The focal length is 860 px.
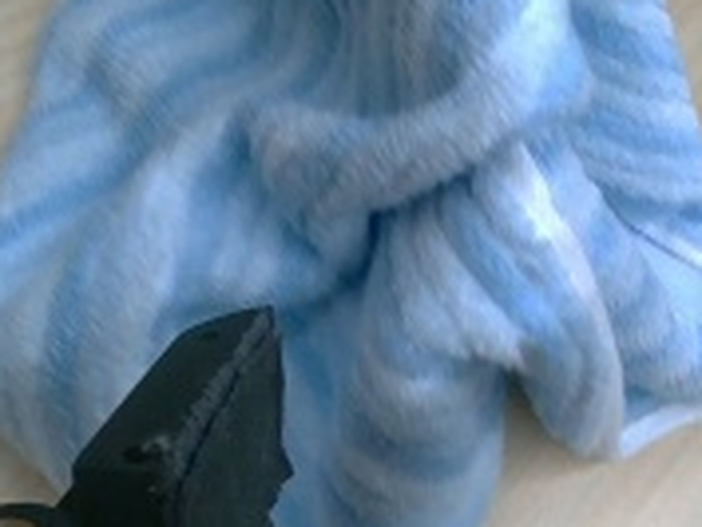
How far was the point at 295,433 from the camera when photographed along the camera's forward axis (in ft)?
0.542

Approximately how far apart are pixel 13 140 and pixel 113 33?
29 millimetres

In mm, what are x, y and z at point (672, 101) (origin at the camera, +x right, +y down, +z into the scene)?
(74, -38, 194)

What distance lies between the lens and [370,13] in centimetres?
14.0

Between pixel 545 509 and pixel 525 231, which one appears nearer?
pixel 525 231

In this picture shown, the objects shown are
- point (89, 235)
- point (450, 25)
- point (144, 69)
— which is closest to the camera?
point (450, 25)

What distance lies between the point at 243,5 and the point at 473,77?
0.088 meters

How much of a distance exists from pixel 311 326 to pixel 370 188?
46 millimetres

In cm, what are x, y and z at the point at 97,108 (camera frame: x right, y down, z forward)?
(-5.0, -3.1, 18.3)

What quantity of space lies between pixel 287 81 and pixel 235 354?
0.093 meters

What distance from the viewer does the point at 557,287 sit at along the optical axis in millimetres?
123

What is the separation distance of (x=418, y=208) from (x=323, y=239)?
2.2 cm

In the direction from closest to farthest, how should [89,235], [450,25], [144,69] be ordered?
[450,25] → [89,235] → [144,69]

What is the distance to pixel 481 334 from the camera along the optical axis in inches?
4.82

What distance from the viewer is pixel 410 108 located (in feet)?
0.414

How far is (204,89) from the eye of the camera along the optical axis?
0.175m

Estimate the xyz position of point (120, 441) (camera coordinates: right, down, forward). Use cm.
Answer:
(-1.9, 1.5, 7.4)

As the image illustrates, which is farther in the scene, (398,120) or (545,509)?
(545,509)

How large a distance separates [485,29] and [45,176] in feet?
0.311

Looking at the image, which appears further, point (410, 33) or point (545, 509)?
point (545, 509)

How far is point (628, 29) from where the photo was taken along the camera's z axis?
18.2 centimetres

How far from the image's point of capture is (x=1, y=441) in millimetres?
165

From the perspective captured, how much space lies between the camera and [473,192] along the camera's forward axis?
0.123 m
